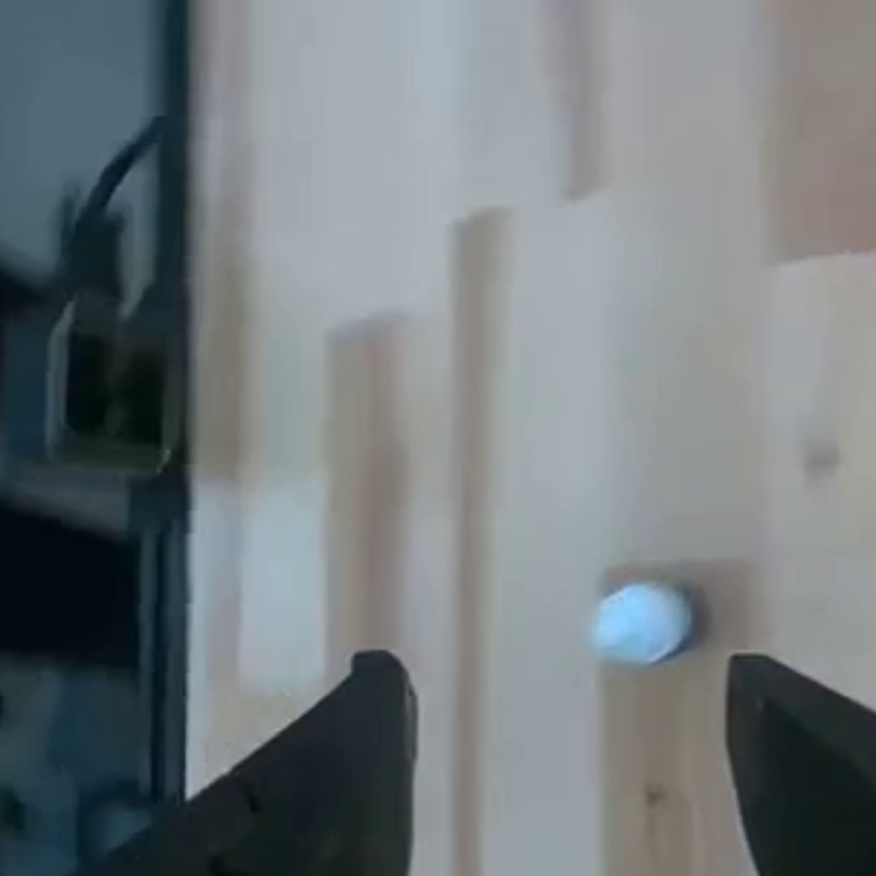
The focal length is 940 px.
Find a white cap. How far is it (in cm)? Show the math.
Position in the image: (642, 619)
Endpoints: (596, 625), (691, 625)
Span in the image = 691 − 596 = 95 px
Real span ≈ 2.1 cm
Distance = focal length × real span / span in the image = 940 × 2.1 / 95 = 20.8 cm
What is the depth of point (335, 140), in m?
0.288
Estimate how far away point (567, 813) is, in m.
0.246
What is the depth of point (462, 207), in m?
0.268
